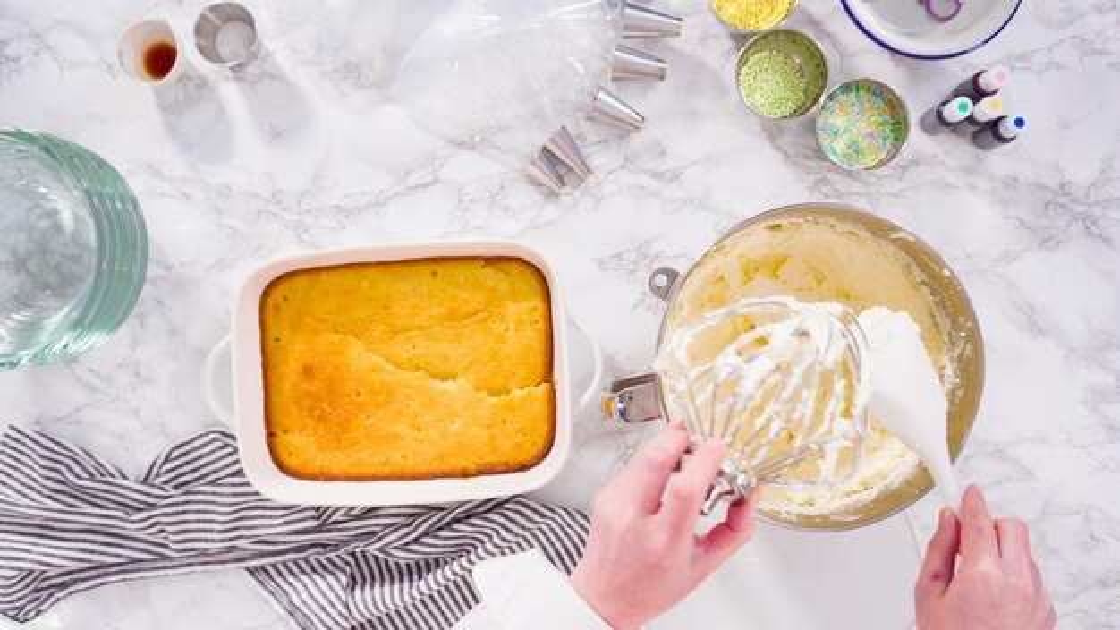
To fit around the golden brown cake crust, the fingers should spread 235 millimetres.
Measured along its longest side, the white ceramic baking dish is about 319 millimetres.
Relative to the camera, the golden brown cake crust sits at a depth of 1052 millimetres.
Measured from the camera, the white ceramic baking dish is 1047 millimetres away.
